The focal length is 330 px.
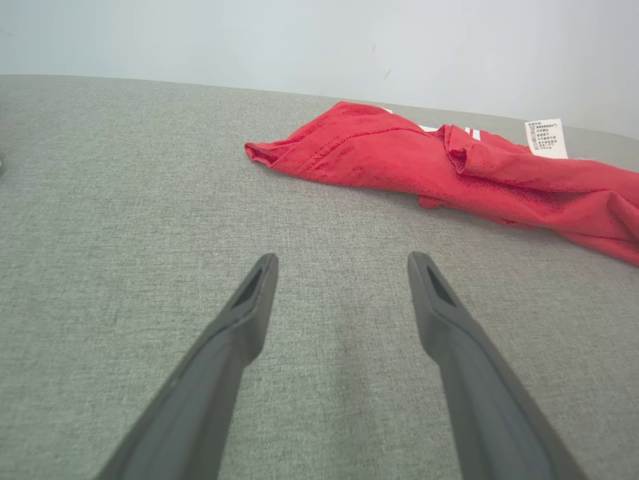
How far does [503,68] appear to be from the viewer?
1.947 ft

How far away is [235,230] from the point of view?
0.192 meters

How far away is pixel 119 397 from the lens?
128 millimetres

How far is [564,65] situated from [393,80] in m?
0.351

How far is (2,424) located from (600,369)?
0.279 meters

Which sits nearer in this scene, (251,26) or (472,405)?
(472,405)

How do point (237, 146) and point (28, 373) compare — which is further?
point (237, 146)

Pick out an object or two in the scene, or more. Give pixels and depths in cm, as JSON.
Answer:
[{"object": "garment", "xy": [512, 180], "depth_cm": 20.8}]

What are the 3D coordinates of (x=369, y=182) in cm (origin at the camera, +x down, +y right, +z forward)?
(-4.0, 3.5, 22.3)

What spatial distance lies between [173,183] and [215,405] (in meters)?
0.181

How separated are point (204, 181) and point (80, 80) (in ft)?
0.847

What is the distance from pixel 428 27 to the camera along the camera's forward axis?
0.540 m

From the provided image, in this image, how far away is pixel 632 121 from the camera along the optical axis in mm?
695

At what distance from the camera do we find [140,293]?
15.8 centimetres

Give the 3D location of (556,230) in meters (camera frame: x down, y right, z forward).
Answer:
(-0.007, 0.173, 0.224)

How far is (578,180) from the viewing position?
0.203 meters

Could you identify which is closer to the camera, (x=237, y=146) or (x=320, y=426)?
(x=320, y=426)

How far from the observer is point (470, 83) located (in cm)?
60.5
